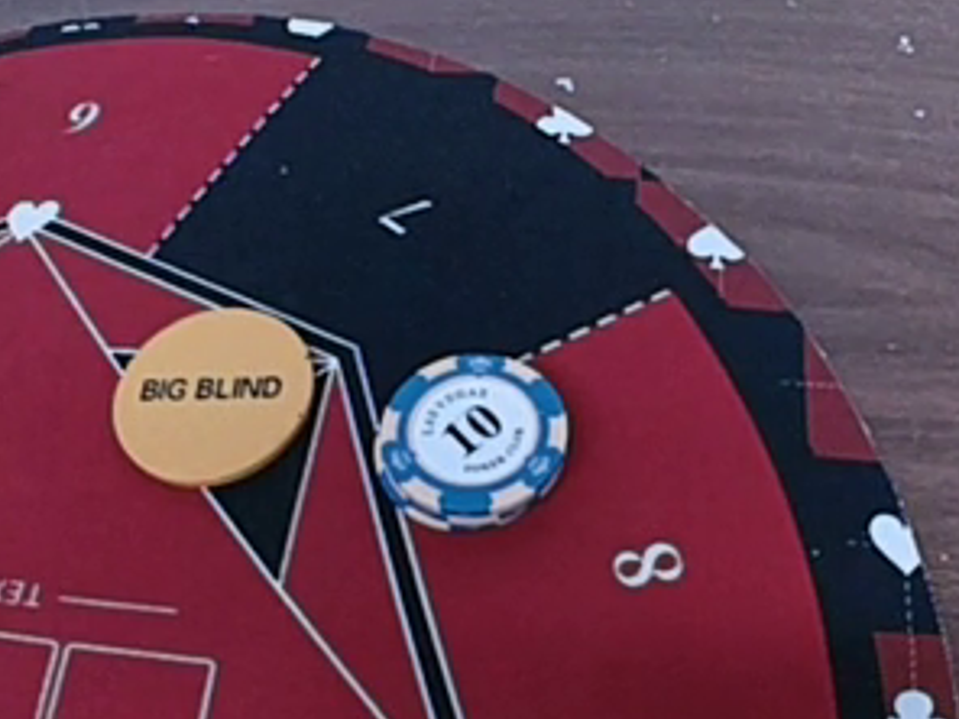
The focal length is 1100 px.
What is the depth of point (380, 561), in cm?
22.7
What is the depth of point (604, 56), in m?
0.317
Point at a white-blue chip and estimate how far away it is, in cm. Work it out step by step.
Location: (471, 448)
Edges: (377, 442), (568, 442)
Size in the image = 568 - 377 = 191 px
Real size ≈ 4.1 cm
Depth = focal length × real size / size in the image = 1100 × 4.1 / 191 = 23.6 cm
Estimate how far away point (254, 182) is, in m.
0.282
